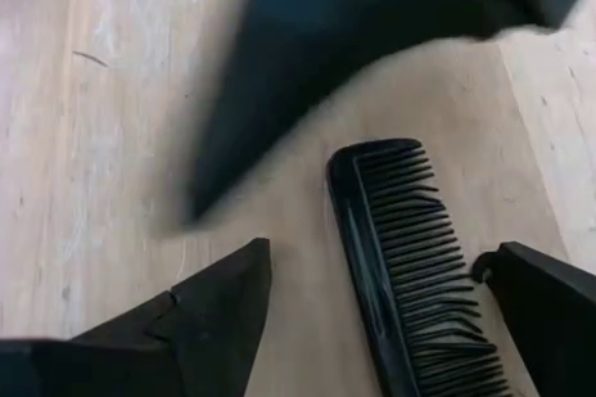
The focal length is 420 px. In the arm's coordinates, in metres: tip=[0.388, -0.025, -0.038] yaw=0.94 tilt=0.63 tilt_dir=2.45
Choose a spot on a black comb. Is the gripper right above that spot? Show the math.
Black comb: at (410, 287)
Spot straight below the gripper: (381, 254)
Error right in the picture ≈ 0.006 m
Error up in the picture ≈ -0.009 m
Picture right, in the arm's axes = (cos(yaw), sin(yaw)) = (cos(0.94), sin(0.94)) = (0.590, 0.808)
Picture up, in the arm's axes = (-sin(yaw), cos(yaw)) = (-0.808, 0.590)
Move = error right × picture right + error up × picture up = 0.006 × (0.590, 0.808) + (-0.009) × (-0.808, 0.590) = (0.011, 0.000) m
New position = tip + move = (0.388, -0.025) + (0.011, 0.000) = (0.399, -0.025) m
Length of the move = √(0.011² + 0.000²) = 0.011 m
Lined up (within 0.02 m)? 0.011 < 0.02, so yes
